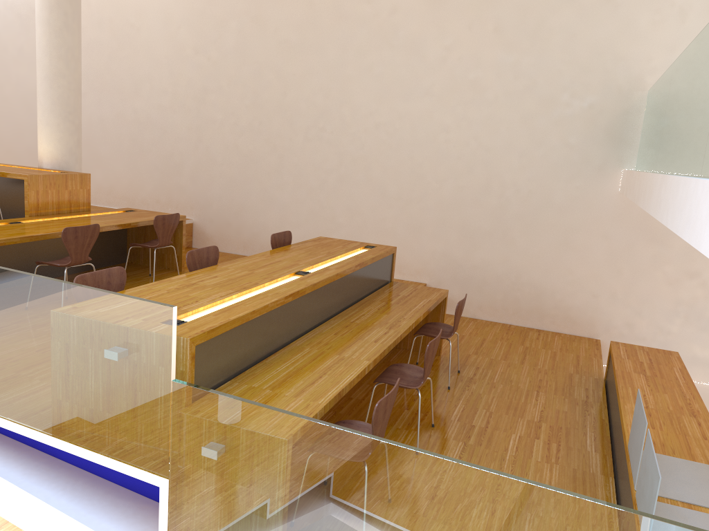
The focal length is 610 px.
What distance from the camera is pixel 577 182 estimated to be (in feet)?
20.7

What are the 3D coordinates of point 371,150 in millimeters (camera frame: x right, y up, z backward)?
(193, 1314, -7000)

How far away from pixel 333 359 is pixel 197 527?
1.15m

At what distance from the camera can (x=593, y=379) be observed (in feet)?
17.1

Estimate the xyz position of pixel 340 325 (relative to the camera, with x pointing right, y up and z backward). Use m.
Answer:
(-0.09, -0.40, -4.08)

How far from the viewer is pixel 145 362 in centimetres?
261

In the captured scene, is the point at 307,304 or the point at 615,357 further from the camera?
the point at 615,357

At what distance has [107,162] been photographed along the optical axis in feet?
27.2

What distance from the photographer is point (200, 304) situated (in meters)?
3.18

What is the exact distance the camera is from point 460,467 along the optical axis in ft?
6.81

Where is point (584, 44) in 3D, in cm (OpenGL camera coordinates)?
(228, 219, -608)

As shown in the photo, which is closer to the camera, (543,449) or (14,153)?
(543,449)

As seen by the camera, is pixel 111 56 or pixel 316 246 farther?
pixel 111 56

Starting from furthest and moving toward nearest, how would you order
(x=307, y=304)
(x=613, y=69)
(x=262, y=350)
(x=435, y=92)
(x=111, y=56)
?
1. (x=111, y=56)
2. (x=435, y=92)
3. (x=613, y=69)
4. (x=307, y=304)
5. (x=262, y=350)

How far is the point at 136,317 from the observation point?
2.60 metres

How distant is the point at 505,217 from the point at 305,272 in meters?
3.16

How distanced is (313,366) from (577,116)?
4.33 m

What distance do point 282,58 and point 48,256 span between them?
3420 millimetres

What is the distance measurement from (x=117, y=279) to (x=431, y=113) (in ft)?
14.0

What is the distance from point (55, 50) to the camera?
20.4 ft

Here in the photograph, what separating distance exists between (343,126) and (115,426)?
500cm

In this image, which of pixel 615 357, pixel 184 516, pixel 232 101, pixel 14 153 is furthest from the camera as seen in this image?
pixel 14 153

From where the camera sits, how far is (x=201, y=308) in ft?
10.3
